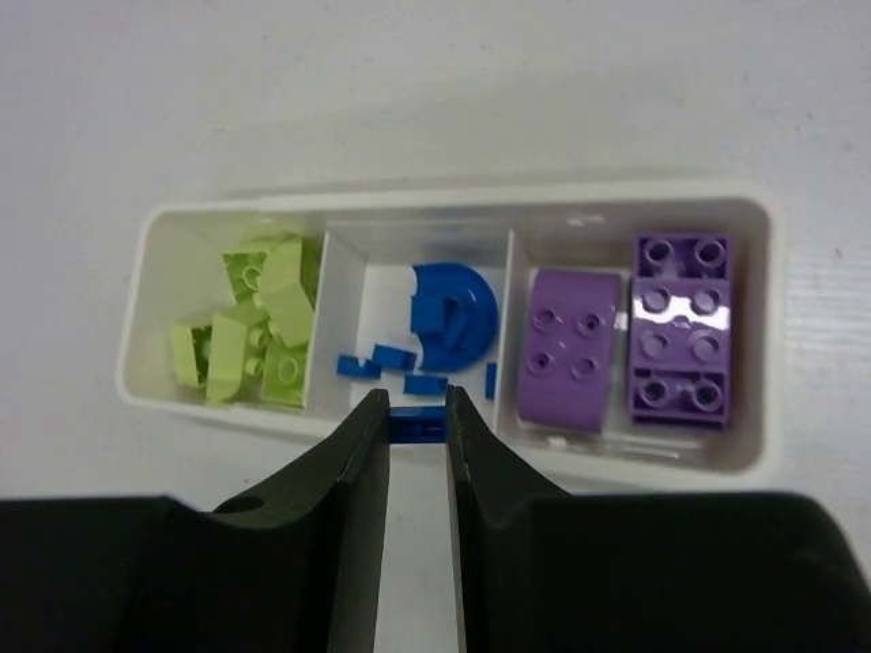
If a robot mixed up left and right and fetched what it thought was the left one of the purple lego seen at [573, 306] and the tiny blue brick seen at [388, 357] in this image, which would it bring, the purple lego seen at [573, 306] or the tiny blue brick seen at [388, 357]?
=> The purple lego.
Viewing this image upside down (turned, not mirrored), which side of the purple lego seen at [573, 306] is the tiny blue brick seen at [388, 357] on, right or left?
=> Right.
